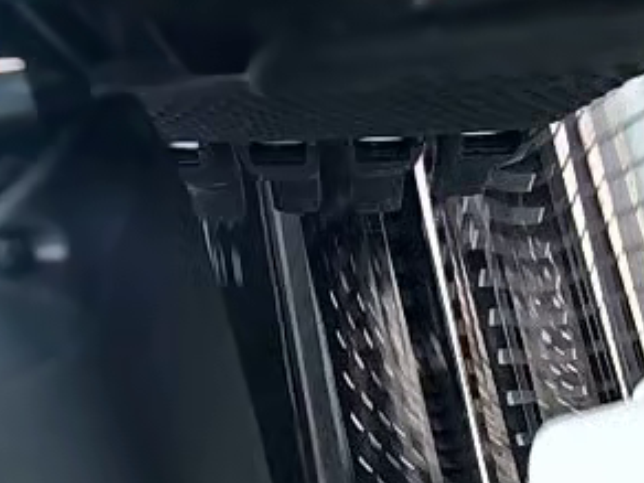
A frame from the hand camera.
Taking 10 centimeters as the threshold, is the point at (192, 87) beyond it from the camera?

no

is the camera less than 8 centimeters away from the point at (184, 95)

yes

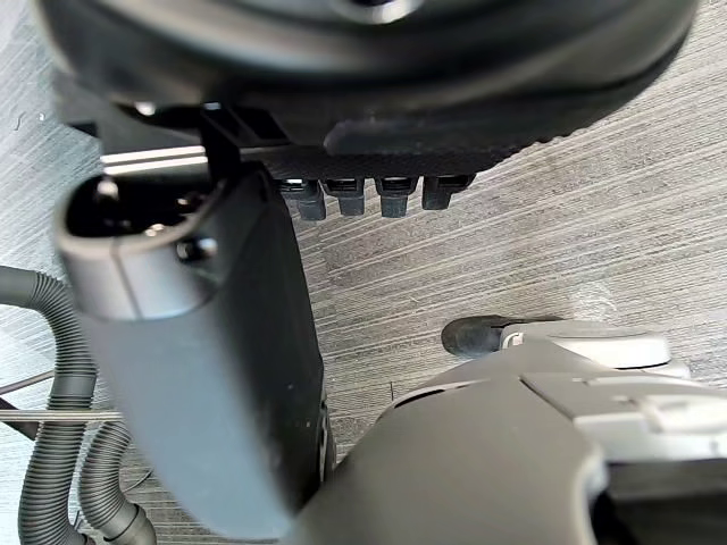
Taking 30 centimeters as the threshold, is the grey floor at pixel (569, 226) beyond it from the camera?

yes

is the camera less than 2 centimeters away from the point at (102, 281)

no

